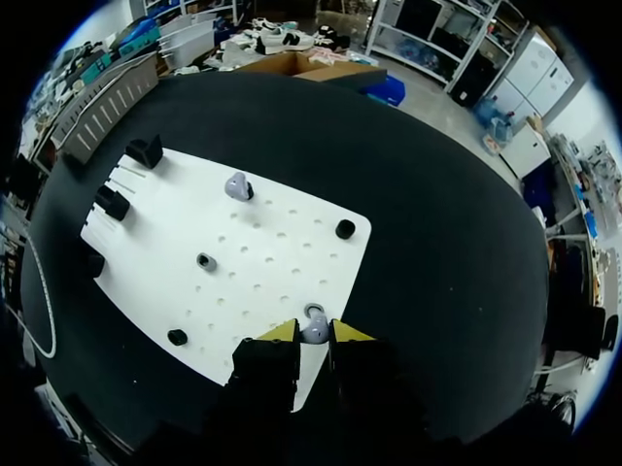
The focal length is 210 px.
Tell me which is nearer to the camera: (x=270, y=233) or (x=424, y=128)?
(x=270, y=233)

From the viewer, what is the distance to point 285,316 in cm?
12.9

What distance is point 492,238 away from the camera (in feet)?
0.582

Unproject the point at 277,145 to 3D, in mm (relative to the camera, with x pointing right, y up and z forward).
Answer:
(-36, 94, 177)

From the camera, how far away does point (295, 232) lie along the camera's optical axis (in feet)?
0.481

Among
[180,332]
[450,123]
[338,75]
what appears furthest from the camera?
[450,123]

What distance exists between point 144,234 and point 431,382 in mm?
281

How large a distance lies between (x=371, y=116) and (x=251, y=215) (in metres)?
0.187

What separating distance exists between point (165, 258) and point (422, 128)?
320 mm

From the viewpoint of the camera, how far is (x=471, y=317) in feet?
0.484

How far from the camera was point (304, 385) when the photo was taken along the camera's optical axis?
0.116 m

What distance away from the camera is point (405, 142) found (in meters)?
0.200

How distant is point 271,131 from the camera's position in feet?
0.599

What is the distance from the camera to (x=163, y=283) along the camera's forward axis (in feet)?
0.406

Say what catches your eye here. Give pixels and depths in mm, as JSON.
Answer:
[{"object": "earbud", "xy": [315, 329], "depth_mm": 89}]

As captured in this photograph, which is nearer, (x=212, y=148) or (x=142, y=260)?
(x=142, y=260)

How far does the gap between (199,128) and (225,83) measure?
0.367 ft

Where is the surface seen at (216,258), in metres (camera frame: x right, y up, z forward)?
(-0.071, -0.011, 0.135)
